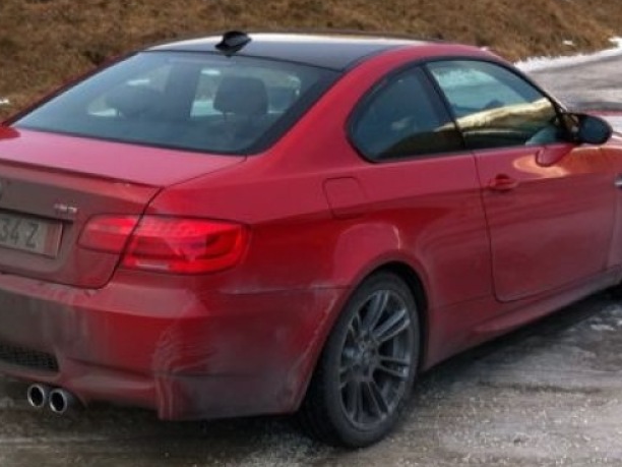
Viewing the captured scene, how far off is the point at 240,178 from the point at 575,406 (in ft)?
6.38

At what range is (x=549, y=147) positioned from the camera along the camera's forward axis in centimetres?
517

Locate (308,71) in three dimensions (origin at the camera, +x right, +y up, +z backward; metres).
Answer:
(-0.01, 0.65, -4.35)

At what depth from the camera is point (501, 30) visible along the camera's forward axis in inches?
1156

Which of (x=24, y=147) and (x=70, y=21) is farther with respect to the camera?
(x=70, y=21)

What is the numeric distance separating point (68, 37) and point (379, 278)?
50.7 feet

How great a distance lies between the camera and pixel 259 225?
3585mm

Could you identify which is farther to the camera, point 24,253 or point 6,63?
point 6,63

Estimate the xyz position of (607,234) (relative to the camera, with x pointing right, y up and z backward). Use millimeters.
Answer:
(1511, -3, -5648)

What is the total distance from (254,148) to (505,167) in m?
1.40

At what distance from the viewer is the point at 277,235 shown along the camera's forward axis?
363 centimetres

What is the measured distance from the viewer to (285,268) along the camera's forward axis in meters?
3.66

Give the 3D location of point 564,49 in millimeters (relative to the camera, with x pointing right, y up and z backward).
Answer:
(7070, 5157, -30709)

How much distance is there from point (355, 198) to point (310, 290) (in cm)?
42

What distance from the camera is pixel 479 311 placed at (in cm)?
467

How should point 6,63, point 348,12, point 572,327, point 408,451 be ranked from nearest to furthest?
point 408,451, point 572,327, point 6,63, point 348,12

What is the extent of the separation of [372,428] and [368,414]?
56 millimetres

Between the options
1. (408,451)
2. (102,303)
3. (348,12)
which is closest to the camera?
(102,303)

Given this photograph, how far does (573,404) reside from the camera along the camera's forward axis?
4.72 metres

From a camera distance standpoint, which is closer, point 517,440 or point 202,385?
point 202,385

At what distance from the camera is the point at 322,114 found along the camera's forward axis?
4069 mm

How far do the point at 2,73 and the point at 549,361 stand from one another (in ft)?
41.9

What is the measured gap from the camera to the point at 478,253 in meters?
4.57
